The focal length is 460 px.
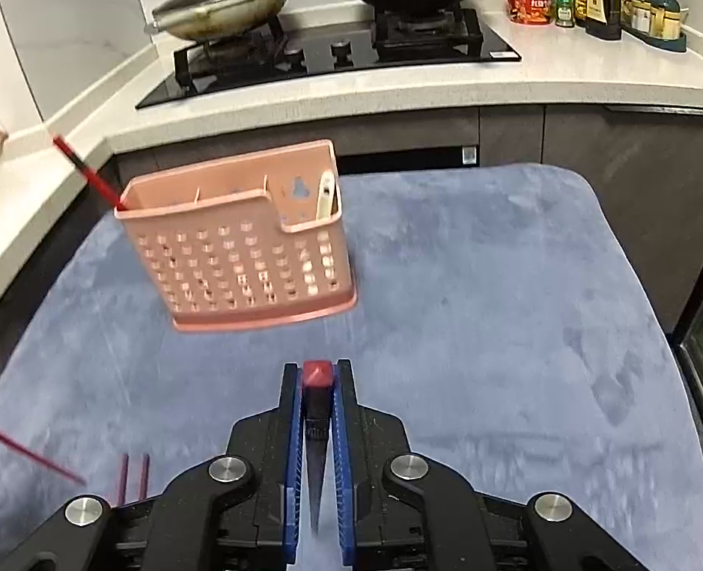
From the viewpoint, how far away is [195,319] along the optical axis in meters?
0.437

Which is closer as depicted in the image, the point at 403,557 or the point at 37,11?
the point at 403,557

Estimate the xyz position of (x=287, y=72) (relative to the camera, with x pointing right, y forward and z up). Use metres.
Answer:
(-0.116, 0.806, 0.400)

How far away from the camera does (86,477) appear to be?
33.2 centimetres

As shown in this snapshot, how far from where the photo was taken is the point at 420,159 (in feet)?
2.621

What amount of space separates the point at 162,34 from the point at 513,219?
3.896ft

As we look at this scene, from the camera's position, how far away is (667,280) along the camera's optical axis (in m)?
0.972

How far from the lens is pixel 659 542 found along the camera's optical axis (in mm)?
237

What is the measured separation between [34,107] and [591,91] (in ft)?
3.418

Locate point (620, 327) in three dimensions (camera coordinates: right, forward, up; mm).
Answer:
(249, 377, -41)

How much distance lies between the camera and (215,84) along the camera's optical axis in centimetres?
82.8

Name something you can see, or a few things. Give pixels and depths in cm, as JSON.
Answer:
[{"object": "blue mat", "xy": [501, 301], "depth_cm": 42.2}, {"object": "dark red chopstick", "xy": [318, 373], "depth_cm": 11.9}]

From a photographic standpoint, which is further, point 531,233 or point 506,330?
point 531,233

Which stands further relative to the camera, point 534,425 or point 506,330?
point 506,330

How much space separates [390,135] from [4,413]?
2.318 feet

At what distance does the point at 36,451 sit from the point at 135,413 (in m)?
0.119

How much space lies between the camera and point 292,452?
8.6 centimetres

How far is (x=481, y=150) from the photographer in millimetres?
778
